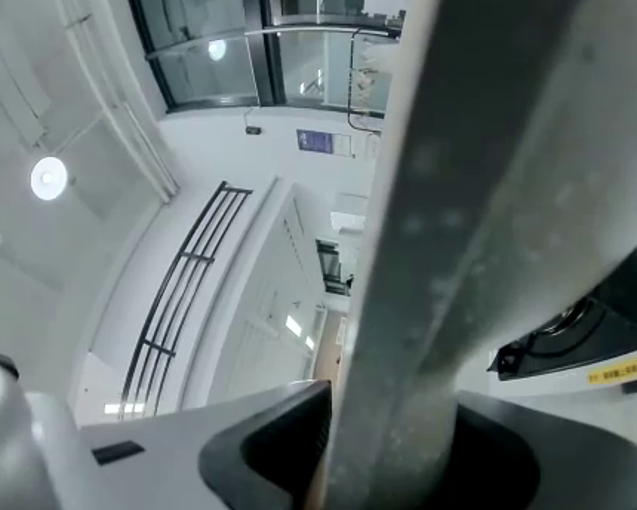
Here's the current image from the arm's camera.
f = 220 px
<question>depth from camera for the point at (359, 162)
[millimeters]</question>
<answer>About 2750 mm</answer>
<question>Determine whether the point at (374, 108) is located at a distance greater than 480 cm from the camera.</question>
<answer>No</answer>
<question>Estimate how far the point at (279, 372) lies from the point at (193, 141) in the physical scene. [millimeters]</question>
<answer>About 4764 mm</answer>
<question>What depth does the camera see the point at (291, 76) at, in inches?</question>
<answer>About 95.3 in</answer>
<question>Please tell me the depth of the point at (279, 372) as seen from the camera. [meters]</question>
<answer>About 4.784 m</answer>
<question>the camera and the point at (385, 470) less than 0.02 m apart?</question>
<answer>No</answer>
